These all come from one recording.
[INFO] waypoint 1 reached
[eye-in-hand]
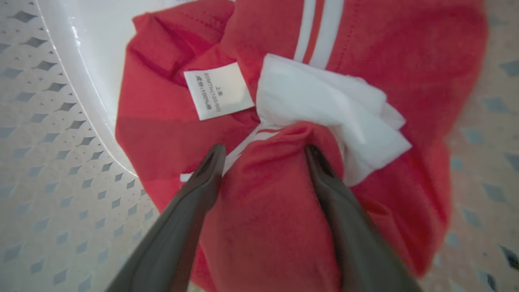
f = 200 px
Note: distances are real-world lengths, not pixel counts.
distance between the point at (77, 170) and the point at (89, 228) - 33 mm
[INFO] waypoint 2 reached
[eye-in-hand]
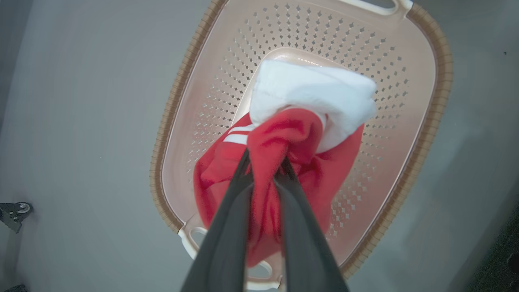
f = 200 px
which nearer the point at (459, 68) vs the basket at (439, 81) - the basket at (439, 81)
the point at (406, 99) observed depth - 233 mm
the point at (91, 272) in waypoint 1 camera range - 97 mm
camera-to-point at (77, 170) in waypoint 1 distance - 112 mm
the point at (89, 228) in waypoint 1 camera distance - 108 mm
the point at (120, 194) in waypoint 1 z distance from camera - 129 mm
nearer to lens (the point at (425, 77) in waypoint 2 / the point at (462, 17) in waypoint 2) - the point at (425, 77) in waypoint 2
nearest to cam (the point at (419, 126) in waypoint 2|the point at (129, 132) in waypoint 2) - the point at (419, 126) in waypoint 2
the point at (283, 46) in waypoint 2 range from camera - 304 mm
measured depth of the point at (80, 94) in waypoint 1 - 114 mm
